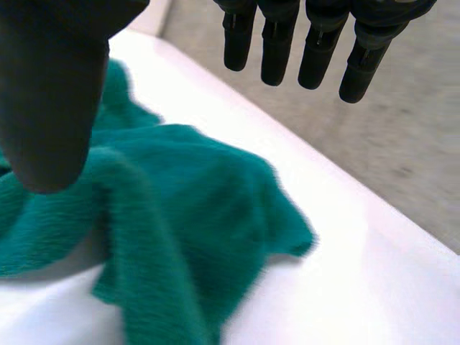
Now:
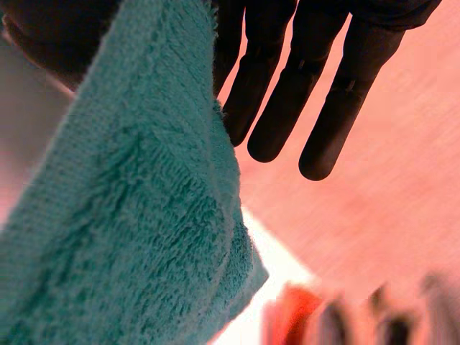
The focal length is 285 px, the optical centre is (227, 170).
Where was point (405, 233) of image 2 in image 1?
out of view
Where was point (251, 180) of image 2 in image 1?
[407, 184]
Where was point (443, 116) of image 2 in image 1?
out of view
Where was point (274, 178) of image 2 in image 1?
[432, 181]
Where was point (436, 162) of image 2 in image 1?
out of view
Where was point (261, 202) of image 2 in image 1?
[419, 204]
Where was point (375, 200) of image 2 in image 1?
out of view
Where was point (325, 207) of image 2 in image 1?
out of view
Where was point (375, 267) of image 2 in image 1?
out of view
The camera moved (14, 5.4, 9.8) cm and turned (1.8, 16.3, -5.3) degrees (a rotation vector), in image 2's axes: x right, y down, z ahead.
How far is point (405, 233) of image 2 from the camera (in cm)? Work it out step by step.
Same point in image 1: out of view, so can't triangulate
Depth by eye ≈ 48.2 cm
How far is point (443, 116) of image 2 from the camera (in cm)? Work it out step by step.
Same point in image 1: out of view, so can't triangulate
Depth by eye ≈ 43.4 cm
